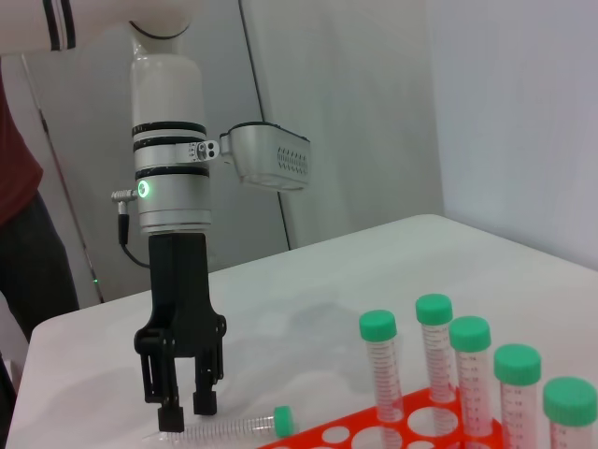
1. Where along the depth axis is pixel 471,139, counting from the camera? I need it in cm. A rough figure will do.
approximately 80 cm
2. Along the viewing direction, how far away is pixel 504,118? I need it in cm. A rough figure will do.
approximately 72 cm
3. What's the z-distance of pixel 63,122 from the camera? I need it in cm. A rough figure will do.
approximately 211 cm
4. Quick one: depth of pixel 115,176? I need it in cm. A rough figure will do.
approximately 221 cm
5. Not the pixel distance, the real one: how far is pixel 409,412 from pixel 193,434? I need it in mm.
approximately 196 mm
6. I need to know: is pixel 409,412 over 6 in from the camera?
yes
